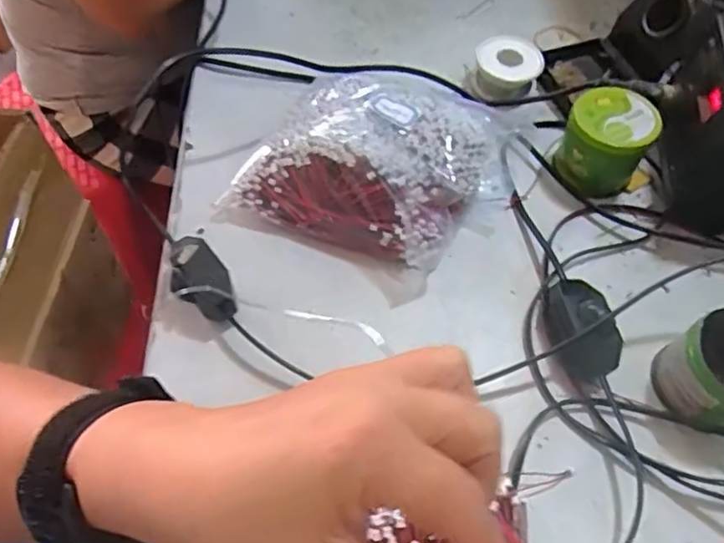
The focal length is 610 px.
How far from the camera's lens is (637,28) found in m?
0.495

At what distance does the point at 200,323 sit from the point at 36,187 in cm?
23.9

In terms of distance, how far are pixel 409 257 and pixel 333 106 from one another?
0.401ft

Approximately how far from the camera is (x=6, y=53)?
159.8 centimetres

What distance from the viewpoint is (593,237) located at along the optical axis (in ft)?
1.409

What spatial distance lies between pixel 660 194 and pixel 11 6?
0.654 meters

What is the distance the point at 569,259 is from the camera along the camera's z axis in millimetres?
414

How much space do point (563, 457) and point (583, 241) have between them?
0.155 metres

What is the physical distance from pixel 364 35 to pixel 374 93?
0.440ft

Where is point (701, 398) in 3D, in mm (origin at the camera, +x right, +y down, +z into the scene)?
(187, 70, 340)

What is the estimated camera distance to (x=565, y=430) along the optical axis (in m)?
0.356

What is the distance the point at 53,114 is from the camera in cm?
69.7

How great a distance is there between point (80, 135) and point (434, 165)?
48.7 cm

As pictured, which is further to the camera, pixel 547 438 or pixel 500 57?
pixel 500 57

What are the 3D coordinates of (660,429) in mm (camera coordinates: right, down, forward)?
(173, 92, 357)

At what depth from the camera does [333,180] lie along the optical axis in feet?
1.303

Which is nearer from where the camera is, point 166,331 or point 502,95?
point 166,331

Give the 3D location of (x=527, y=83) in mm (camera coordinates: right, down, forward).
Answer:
(131, -148, 485)

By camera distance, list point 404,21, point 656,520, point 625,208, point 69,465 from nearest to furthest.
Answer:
point 69,465
point 656,520
point 625,208
point 404,21

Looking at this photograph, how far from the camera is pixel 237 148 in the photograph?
1.489 ft

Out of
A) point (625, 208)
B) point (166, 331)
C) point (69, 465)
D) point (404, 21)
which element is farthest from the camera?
point (404, 21)

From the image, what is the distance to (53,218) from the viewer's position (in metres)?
0.522

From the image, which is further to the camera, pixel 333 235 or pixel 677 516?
pixel 333 235
